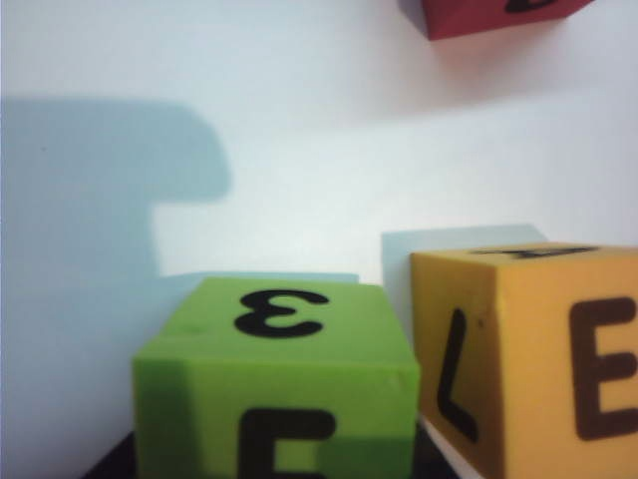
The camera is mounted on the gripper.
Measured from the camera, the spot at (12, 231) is 12.3 cm away.
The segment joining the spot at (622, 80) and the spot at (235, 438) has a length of 16.6 cm.
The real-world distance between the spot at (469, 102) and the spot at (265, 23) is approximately 6.7 cm.
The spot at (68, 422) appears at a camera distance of 12.6 cm.
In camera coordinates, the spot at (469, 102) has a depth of 14.5 cm.
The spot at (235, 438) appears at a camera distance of 8.1 cm.
